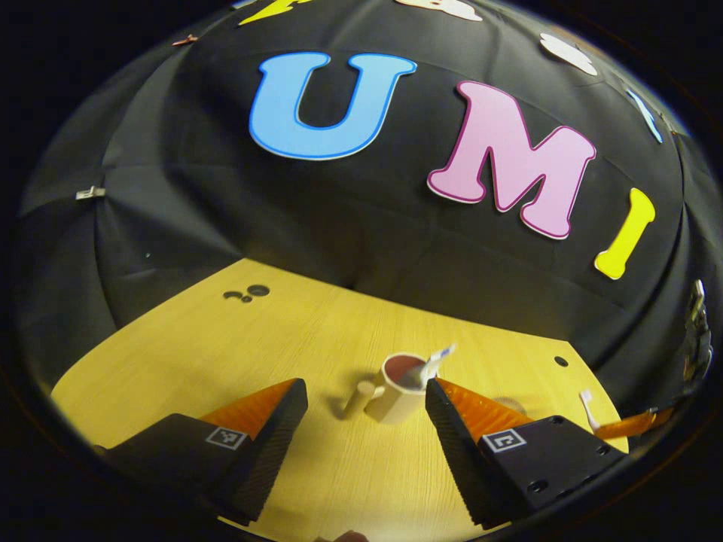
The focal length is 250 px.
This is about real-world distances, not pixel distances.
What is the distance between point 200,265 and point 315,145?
0.48 meters

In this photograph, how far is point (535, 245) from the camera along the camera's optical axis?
1.422 ft

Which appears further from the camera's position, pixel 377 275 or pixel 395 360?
pixel 377 275

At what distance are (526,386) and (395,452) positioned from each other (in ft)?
1.08

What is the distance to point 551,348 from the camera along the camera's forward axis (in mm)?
501

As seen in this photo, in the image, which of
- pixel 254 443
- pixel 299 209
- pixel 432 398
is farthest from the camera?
pixel 299 209

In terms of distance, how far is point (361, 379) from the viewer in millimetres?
346

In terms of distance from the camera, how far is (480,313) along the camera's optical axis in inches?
21.93

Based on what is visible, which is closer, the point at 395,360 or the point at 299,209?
the point at 395,360

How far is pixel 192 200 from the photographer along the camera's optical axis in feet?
1.62

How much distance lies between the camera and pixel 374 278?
1.888 ft

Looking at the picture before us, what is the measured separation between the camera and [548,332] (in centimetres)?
54.0

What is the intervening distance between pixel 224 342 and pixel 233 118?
0.54 metres

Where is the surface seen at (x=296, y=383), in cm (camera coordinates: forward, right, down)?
(13.0, -4.1, 7.8)

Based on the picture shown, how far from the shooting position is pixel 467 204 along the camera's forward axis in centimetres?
43.0

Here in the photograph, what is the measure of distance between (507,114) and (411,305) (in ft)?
1.82

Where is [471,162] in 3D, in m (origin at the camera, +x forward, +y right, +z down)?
(0.383, 0.208, -0.238)

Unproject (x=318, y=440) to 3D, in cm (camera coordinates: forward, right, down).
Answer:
(22.4, -5.6, 23.7)

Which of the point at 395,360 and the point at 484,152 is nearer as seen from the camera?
the point at 395,360

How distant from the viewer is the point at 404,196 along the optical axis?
452 mm

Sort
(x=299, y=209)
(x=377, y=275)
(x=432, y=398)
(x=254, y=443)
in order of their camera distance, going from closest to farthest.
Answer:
(x=254, y=443), (x=432, y=398), (x=299, y=209), (x=377, y=275)

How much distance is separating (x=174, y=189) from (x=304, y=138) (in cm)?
38.8

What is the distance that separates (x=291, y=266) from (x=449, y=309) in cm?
42.1
